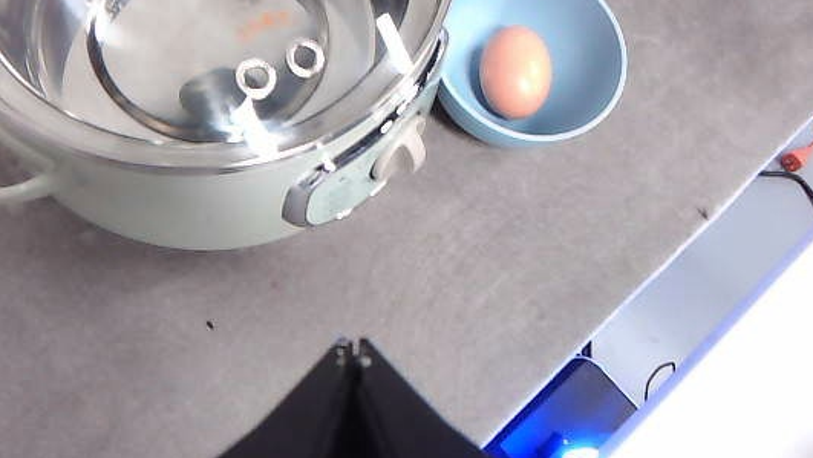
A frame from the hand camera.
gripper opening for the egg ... 4.3 cm
